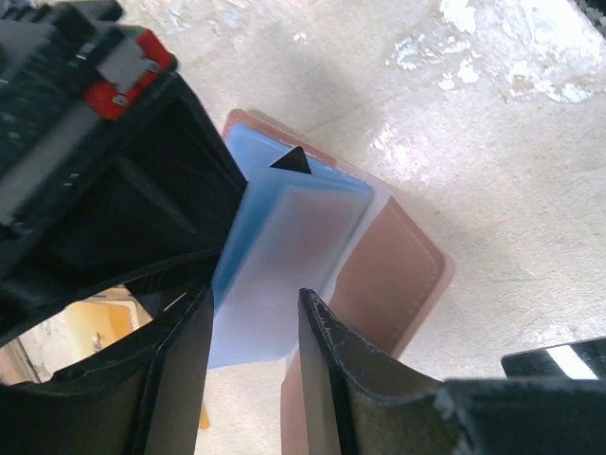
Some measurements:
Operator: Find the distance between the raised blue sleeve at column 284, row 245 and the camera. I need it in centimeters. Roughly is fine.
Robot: 16
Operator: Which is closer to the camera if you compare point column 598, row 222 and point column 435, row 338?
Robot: point column 598, row 222
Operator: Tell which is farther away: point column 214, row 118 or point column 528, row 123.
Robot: point column 214, row 118
